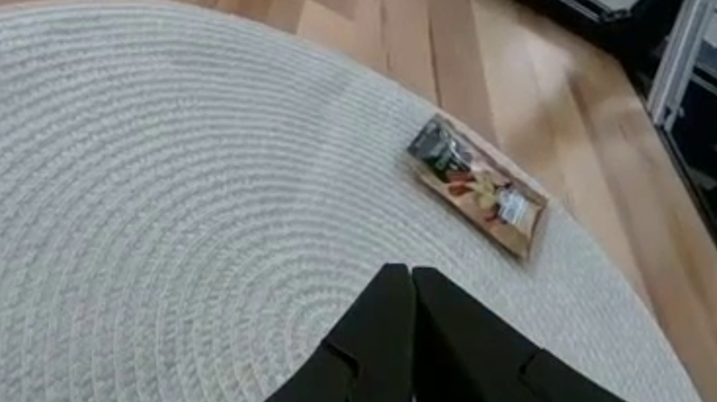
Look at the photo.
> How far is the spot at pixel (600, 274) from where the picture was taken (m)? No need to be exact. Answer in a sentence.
The depth of the spot at pixel (600, 274) is 0.33 meters.
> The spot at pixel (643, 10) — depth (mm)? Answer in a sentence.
From the viewpoint of this photo, the spot at pixel (643, 10) is 591 millimeters away.
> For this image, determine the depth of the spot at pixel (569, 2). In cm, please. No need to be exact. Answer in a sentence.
Measured from the camera, the spot at pixel (569, 2) is 60 centimeters away.
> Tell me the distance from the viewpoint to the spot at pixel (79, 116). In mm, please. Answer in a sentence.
The spot at pixel (79, 116) lies at roughly 226 millimeters from the camera.
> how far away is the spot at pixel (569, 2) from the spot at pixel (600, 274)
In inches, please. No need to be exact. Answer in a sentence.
From the spot at pixel (600, 274) to the spot at pixel (569, 2) it is 14 inches.
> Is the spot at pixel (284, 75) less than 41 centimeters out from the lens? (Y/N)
Y
